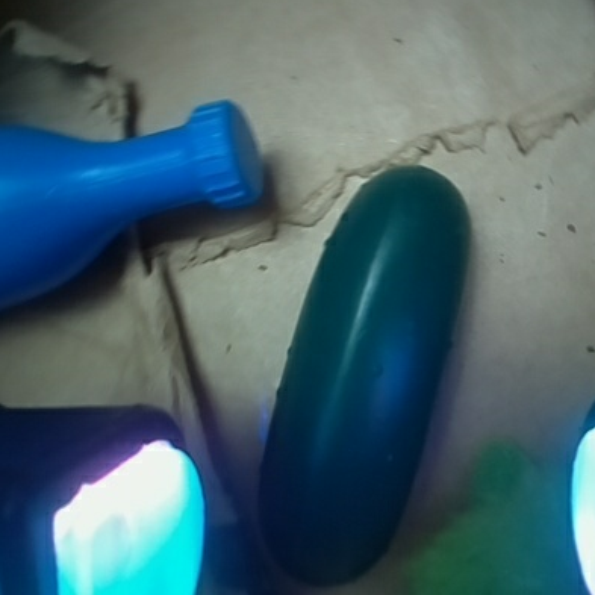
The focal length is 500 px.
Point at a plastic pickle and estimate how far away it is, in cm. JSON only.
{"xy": [367, 371], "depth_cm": 7.5}
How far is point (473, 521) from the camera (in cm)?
9.0
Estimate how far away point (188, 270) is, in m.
0.10
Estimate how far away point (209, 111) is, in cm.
8.1
